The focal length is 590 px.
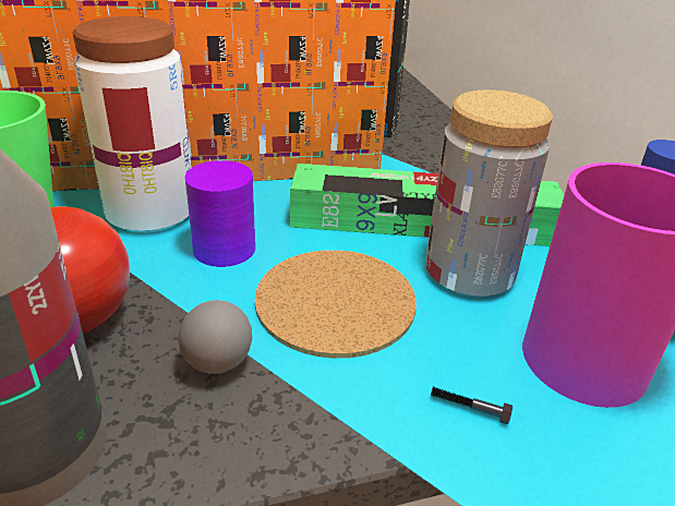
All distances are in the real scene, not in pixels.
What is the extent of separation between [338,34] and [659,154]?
0.25 m

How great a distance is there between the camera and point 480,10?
43.90 inches

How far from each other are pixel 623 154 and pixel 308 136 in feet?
1.69

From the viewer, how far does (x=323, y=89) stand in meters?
0.48

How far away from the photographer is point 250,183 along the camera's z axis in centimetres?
39.5

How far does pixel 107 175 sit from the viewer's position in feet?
1.36

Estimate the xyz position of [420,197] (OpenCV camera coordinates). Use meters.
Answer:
(0.061, -0.041, 0.436)

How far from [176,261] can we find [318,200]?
11.2 cm

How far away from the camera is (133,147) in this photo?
400 millimetres

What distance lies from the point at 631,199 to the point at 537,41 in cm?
72.5

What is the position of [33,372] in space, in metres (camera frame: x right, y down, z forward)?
(-0.117, 0.046, 0.232)

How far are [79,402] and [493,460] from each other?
19.5 centimetres

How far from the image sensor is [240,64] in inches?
18.02

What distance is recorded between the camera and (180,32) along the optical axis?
1.430 feet

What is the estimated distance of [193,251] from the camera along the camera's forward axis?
0.42 m

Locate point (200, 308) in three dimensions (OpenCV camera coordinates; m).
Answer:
(-0.074, 0.029, 0.320)

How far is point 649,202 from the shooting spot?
0.32 meters
